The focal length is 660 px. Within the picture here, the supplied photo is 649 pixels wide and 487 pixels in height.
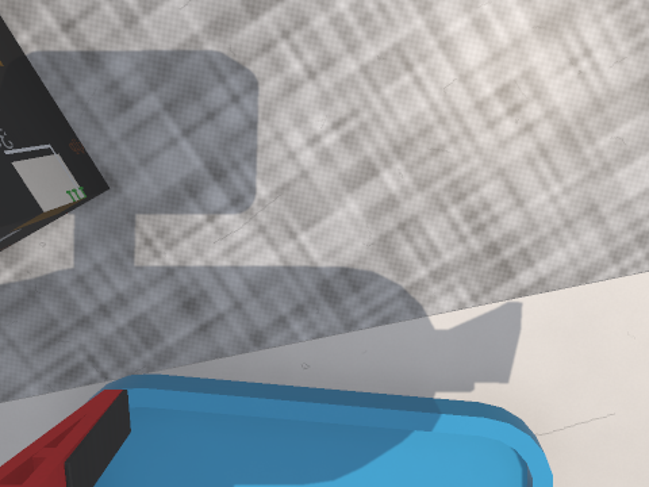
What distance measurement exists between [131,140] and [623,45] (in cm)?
15.2

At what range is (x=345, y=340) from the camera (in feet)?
0.72

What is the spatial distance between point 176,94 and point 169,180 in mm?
27

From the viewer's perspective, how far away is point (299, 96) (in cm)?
20.3

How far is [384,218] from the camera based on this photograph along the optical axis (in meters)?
0.21

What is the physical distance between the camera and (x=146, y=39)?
7.97 inches

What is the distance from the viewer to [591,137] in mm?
200

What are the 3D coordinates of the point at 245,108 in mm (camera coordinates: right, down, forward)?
(-24, -41, 205)

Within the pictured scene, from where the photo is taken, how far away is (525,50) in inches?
7.71

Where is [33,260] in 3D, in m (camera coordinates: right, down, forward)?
(-0.093, 0.005, 0.220)

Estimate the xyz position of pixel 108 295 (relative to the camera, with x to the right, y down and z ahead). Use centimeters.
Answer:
(-7.0, 1.7, 22.1)

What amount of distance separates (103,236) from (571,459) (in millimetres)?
172

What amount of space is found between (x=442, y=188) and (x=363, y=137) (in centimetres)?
3.0

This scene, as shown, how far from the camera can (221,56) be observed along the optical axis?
0.663 feet

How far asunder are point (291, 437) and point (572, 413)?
95mm

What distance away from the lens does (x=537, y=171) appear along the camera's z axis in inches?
8.00

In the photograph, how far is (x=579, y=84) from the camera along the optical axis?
0.20m

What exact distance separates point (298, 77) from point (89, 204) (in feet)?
0.25
